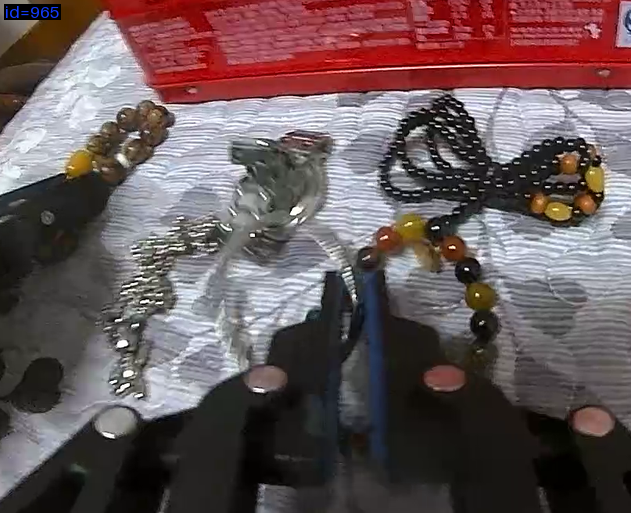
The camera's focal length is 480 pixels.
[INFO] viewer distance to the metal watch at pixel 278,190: 0.166 m
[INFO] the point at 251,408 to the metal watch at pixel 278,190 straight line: 0.100 m
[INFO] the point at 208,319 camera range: 0.156 m
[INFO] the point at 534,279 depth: 0.129 m
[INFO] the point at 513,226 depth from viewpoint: 0.140 m
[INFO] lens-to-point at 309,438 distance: 0.077 m
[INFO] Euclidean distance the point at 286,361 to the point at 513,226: 0.085 m
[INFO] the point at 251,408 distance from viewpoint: 0.079 m
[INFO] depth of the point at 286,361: 0.096 m
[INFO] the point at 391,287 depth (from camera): 0.144 m
